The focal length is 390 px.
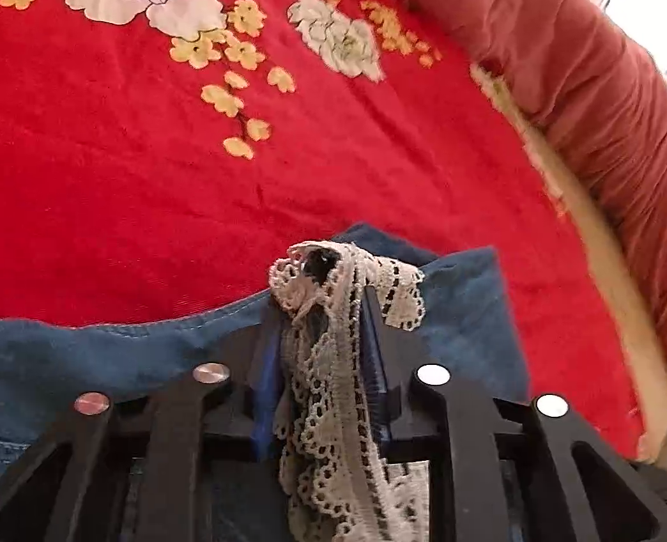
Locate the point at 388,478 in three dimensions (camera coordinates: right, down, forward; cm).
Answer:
(1.8, 7.1, 11.9)

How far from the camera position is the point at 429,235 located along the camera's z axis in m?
0.249

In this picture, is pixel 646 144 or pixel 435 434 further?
pixel 646 144

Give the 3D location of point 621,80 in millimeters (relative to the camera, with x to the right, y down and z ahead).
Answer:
(530, -315, 506)

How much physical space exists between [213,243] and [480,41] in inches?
21.95

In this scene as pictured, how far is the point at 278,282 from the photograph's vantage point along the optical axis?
124mm

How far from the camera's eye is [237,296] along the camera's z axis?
149 millimetres

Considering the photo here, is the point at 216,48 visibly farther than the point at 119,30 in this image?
Yes

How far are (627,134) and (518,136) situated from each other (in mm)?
314

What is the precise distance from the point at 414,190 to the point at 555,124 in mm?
551

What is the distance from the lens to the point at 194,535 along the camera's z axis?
0.044 m

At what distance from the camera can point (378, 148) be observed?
0.870ft

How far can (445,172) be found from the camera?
0.311 m

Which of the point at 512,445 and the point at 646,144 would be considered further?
the point at 646,144

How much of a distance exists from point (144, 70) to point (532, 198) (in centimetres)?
39.9

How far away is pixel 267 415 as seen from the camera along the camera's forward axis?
77 mm

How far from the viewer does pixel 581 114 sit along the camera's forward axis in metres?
0.580

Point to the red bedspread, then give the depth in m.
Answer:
(34, 144), 0.116 m
